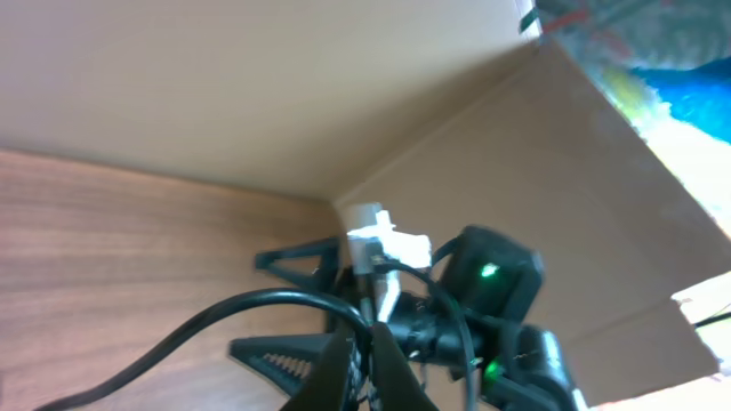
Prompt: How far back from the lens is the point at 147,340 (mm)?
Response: Approx. 568mm

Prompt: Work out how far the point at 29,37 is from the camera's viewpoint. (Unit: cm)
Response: Approx. 45.0cm

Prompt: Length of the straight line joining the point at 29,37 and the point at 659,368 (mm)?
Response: Approx. 1198mm

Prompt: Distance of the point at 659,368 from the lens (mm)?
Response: Approx. 761mm

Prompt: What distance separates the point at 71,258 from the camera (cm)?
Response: Approx. 54.6cm

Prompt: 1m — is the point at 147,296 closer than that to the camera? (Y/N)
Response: Y

